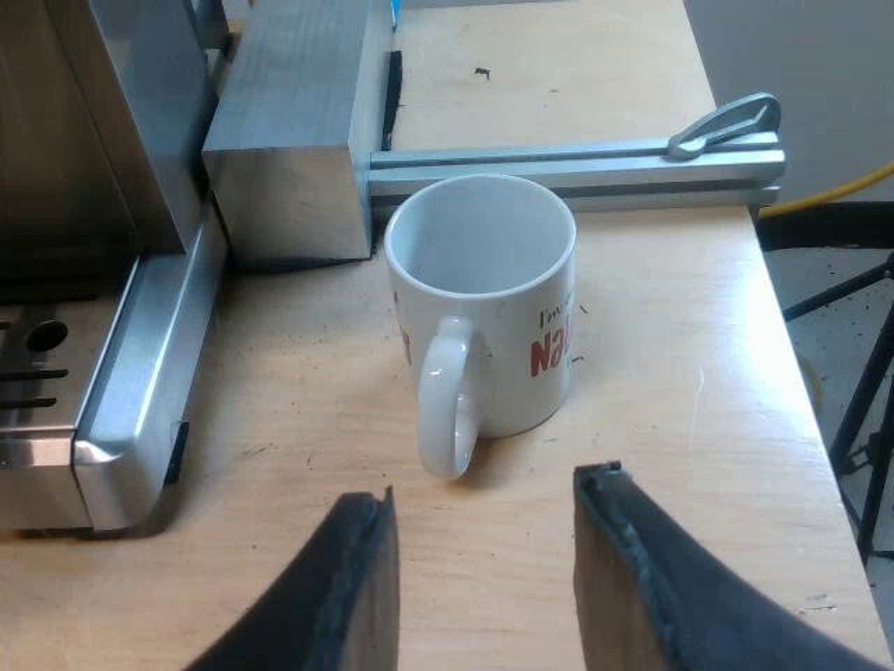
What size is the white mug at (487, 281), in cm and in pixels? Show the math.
True size ≈ 12.0 cm
Edges: (469, 176), (514, 434)
Size in the image = √((514 − 469)² + (434 − 176)²) = 262 px
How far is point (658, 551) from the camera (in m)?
0.085
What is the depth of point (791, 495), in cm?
37.2
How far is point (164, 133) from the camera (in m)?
0.411
